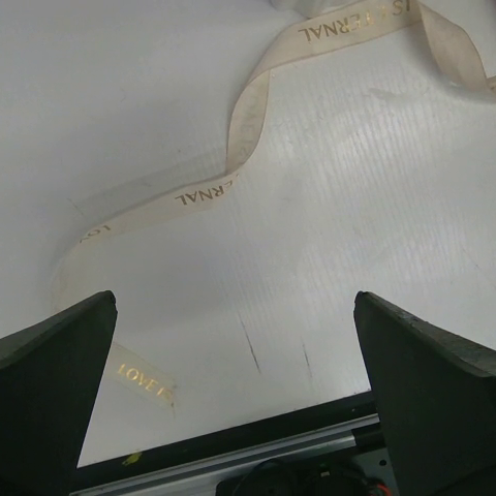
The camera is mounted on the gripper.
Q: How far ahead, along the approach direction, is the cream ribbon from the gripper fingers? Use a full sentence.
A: In the gripper's forward direction, the gap from the tips to the cream ribbon measures 8.3 inches.
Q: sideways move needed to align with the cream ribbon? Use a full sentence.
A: The left/right displacement of the cream ribbon relative to the tool tip is 3.5 inches to the right.
